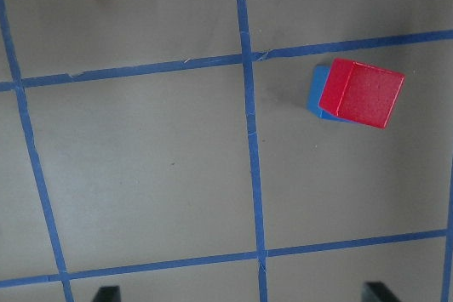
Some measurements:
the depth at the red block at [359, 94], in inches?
13.4 in.
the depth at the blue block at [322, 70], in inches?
15.9 in.
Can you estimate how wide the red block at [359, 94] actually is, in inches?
2.4 in.
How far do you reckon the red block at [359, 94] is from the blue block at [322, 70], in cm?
7.3 cm.
